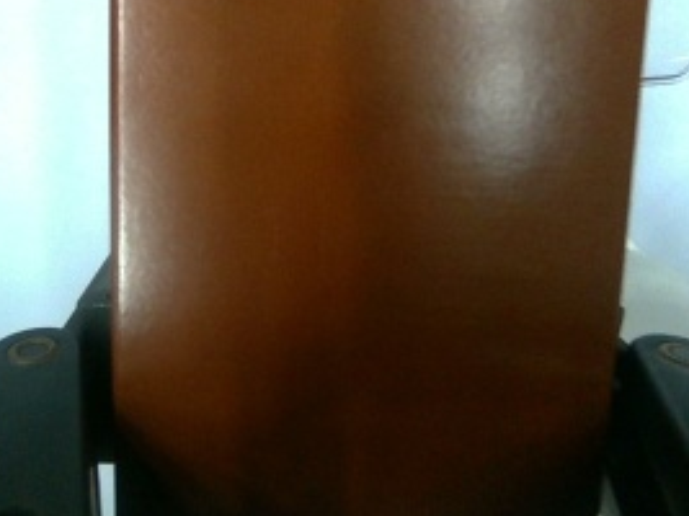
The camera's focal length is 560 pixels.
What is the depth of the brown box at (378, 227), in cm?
6.7
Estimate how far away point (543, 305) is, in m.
0.07
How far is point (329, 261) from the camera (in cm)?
6.8
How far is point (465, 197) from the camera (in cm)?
6.6
